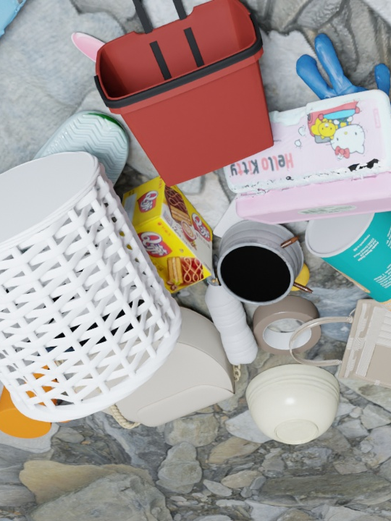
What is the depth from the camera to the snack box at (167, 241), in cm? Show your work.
Edges: (148, 180), (200, 281)
Real span parallel to the image plane ≈ 12.9 cm
Span in pixels = √((200 − 148)² + (281 − 180)²) = 114 px
Focal length ≈ 660 px
Depth = focal length × real span / span in pixels = 660 × 12.9 / 114 = 74.7 cm
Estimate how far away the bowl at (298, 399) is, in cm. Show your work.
Edges: (245, 398), (340, 398)
Real span parallel to the image plane ≈ 14.6 cm
Span in pixels = 340 − 245 = 95 px
Depth = focal length × real span / span in pixels = 660 × 14.6 / 95 = 101.4 cm
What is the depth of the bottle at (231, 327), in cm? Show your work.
Edges: (214, 279), (247, 364)
Real span parallel to the image plane ≈ 12.0 cm
Span in pixels = √((247 − 214)² + (364 − 279)²) = 91 px
Depth = focal length × real span / span in pixels = 660 × 12.0 / 91 = 87.0 cm
